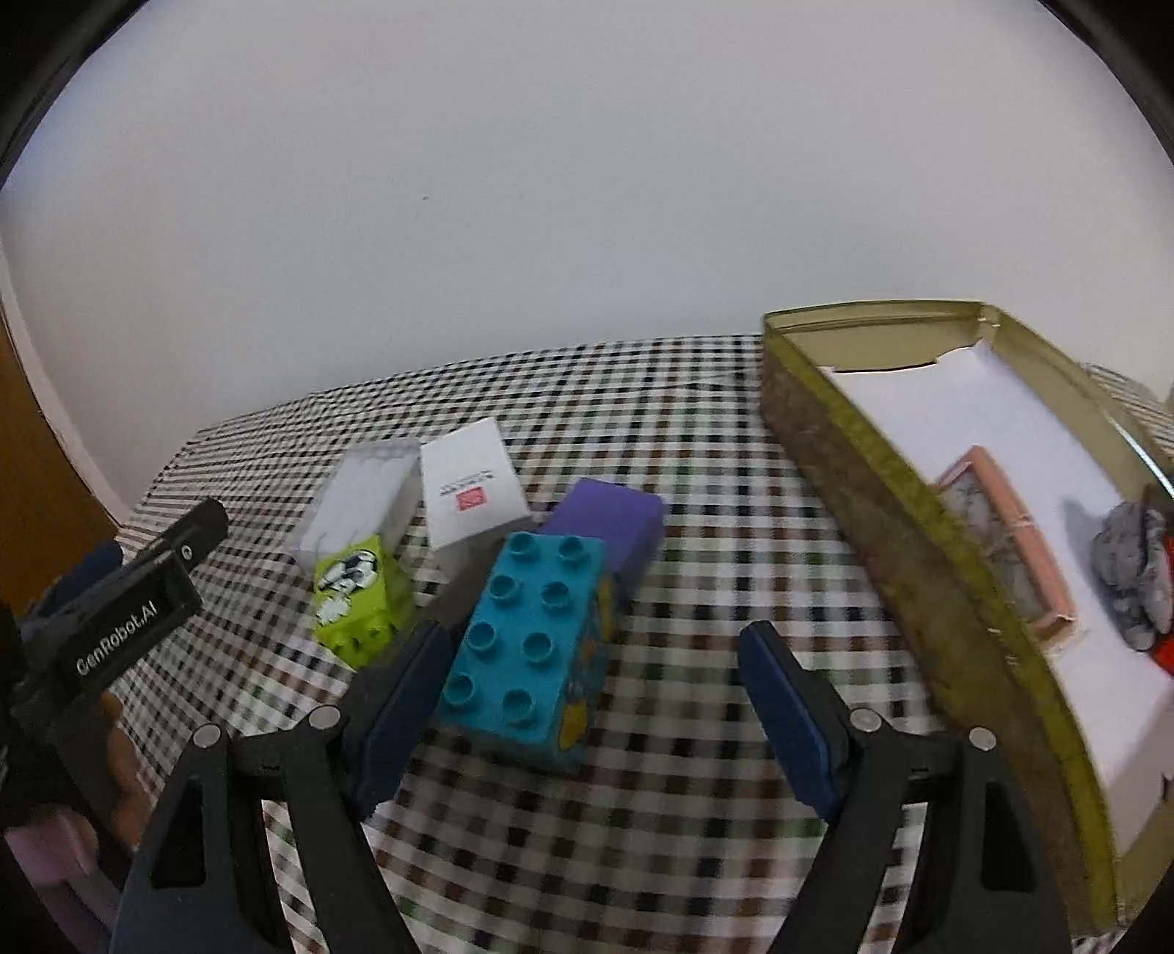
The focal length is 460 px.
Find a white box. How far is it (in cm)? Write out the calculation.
Location: (475, 501)
Edges: (426, 514), (517, 478)
Span in the image = sqrt((517 - 426)^2 + (514 - 478)^2) = 98 px
Real span: about 4.2 cm
Depth = focal length * real span / span in the image = 460 * 4.2 / 98 = 19.7 cm
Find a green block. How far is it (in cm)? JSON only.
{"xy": [365, 604], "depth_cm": 15.0}
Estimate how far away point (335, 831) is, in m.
0.043
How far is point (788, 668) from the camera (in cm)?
8.5
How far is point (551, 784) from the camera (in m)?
0.122
